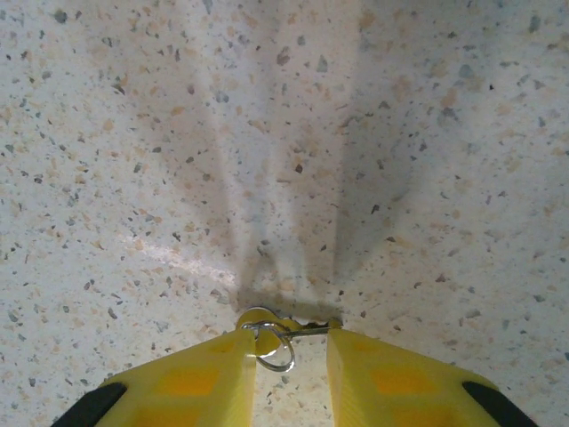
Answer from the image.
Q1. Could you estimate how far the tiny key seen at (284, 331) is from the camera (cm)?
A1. 10.0 centimetres.

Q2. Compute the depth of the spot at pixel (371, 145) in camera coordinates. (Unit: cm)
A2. 8.6 centimetres.

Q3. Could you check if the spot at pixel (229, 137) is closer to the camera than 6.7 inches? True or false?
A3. True.

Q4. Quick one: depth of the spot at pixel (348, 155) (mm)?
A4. 88 millimetres.

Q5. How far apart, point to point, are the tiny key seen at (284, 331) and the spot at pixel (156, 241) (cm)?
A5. 4.6 centimetres.

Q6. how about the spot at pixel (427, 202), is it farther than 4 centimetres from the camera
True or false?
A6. True.

